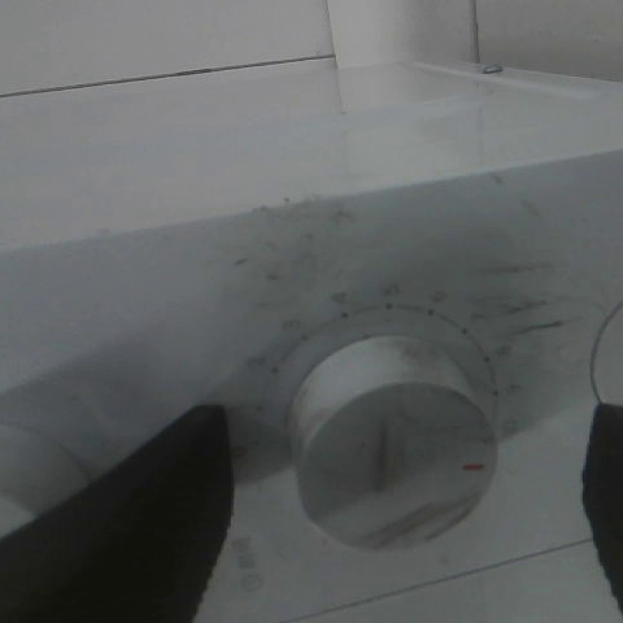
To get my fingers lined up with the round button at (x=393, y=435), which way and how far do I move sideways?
0.2cm to the left
